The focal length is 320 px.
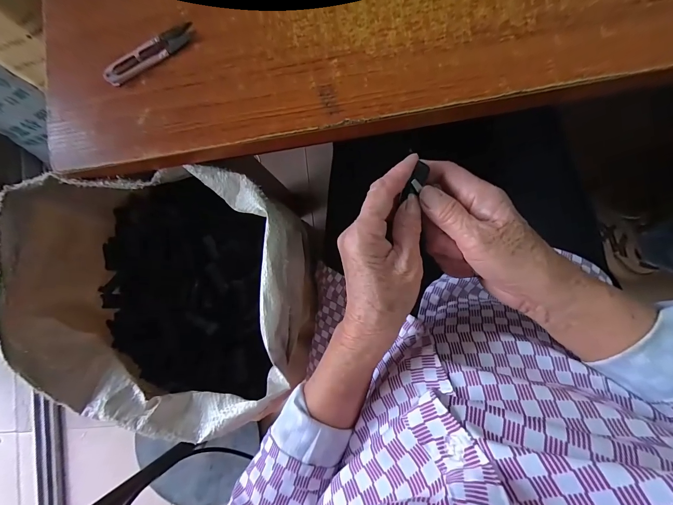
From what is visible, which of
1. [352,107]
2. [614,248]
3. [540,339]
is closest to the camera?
[540,339]

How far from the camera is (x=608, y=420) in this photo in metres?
0.197

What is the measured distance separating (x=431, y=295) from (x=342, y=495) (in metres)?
0.199

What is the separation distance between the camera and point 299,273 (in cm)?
38.4

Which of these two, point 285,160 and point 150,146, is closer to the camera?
point 150,146

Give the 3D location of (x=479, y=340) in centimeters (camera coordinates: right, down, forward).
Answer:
(12.2, 7.5, 27.2)

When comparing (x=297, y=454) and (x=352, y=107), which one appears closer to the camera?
(x=297, y=454)

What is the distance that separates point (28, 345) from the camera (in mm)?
351

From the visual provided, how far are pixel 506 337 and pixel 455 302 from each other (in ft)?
0.260

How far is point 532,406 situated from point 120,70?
1.554 ft

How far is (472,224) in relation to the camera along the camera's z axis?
22.4cm

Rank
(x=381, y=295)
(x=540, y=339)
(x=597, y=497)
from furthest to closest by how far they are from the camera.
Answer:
1. (x=540, y=339)
2. (x=381, y=295)
3. (x=597, y=497)

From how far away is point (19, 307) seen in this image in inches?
13.88

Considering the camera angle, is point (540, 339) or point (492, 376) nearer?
point (492, 376)

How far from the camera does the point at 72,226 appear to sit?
17.02 inches

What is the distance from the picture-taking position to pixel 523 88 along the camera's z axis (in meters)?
0.292

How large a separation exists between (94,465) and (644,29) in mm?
1501

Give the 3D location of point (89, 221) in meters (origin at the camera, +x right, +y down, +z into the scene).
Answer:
(-0.355, -0.045, 0.456)

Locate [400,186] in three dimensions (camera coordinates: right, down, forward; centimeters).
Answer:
(4.8, -4.9, 23.7)

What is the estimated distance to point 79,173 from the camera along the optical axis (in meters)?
0.343

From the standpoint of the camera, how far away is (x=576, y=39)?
0.286m

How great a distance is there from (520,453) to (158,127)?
1.301 feet

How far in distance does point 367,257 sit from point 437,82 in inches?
7.70
